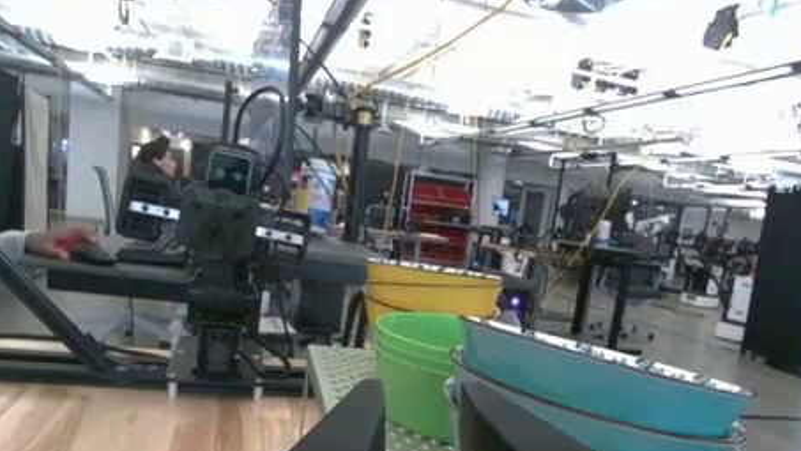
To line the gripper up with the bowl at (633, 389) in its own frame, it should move 8.8 cm right and 4.6 cm down.
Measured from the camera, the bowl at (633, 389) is 20.9 cm away.
